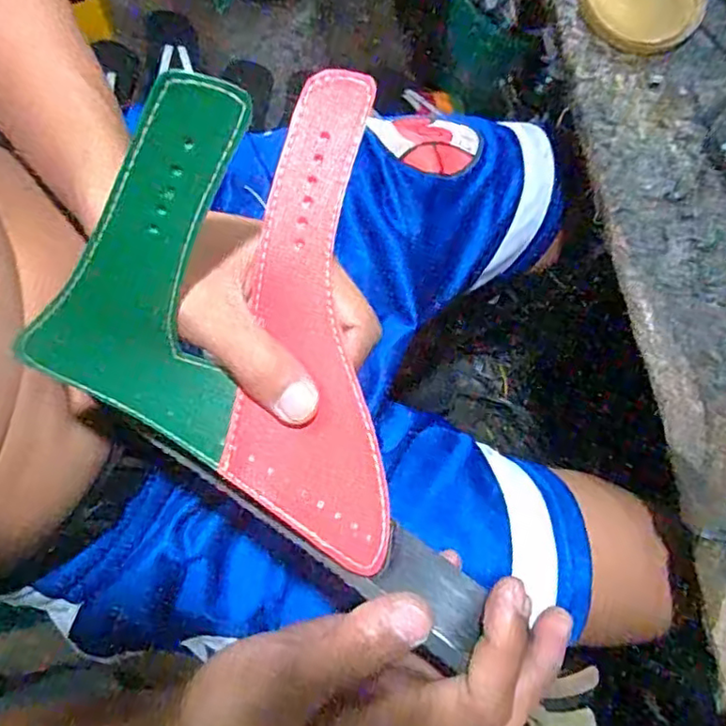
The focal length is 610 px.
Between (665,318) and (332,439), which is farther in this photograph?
(665,318)

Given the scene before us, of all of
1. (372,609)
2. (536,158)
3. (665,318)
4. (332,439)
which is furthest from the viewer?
(536,158)

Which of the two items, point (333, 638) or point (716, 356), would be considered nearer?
point (333, 638)

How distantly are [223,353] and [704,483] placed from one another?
325 millimetres

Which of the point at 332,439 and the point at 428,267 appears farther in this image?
the point at 428,267

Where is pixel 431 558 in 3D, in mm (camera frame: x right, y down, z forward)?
(25, 73, 226)

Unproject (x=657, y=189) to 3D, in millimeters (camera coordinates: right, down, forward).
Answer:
(209, -123, 430)

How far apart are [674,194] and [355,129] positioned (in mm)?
291

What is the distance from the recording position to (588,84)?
449 mm

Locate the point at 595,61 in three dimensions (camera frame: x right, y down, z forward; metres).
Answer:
(0.173, -0.224, 0.451)

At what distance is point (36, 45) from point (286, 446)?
23.5 cm

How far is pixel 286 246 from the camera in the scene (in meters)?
0.249

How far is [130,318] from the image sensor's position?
0.240m

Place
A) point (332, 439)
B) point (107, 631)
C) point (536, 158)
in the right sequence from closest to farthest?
point (332, 439)
point (107, 631)
point (536, 158)

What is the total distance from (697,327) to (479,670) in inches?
12.13

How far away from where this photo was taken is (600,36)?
458mm

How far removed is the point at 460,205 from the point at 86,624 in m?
0.404

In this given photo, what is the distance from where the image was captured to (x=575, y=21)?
462mm

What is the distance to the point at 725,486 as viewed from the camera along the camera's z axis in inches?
15.24

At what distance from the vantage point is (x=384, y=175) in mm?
465

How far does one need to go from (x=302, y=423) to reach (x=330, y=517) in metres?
0.038

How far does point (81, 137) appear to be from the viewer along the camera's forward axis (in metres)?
0.300

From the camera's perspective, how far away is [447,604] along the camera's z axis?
220mm
